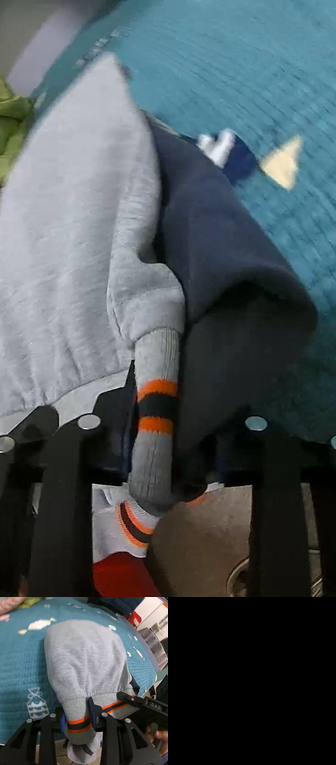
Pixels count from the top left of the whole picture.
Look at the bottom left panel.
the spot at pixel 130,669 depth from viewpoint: 325 mm
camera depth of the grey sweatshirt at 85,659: 129 mm
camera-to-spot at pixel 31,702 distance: 129 mm
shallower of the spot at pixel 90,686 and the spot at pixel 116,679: the spot at pixel 90,686
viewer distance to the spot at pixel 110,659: 162 mm
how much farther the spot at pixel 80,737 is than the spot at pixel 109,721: 22 mm
